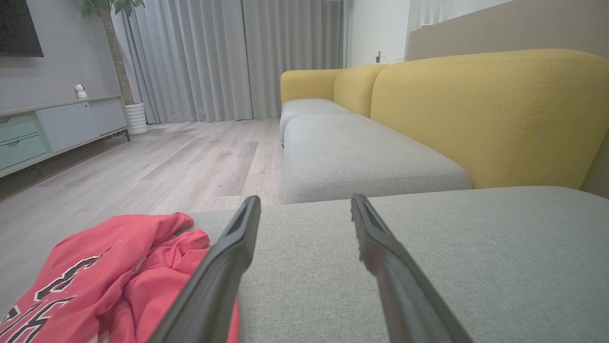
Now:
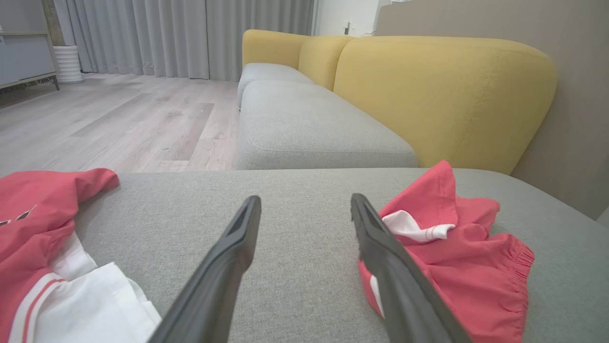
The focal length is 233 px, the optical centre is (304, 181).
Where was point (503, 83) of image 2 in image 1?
[555, 92]
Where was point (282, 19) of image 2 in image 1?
[315, 56]
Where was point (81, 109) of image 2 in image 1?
[148, 156]
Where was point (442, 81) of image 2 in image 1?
[486, 98]
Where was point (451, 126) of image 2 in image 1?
[503, 143]
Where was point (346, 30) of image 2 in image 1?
[377, 59]
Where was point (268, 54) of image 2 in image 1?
[304, 90]
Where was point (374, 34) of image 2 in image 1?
[406, 59]
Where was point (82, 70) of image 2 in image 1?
[147, 123]
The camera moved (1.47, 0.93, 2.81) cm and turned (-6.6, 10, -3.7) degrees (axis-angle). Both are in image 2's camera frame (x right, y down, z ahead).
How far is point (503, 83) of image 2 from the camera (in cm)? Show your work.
Match in image 1: (555, 92)
Lens distortion: too large to triangulate
Estimated depth ≈ 59.9 cm
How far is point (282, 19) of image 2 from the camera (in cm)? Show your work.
Match in image 1: (315, 56)
Lens distortion: small
Corrected for the turn = (315, 56) rotated by (6.6, -10, 3.7) degrees = (283, 18)
Parallax in x = 283 − 282 = 1 px, too small to triangulate
Estimated depth ≈ 326.5 cm
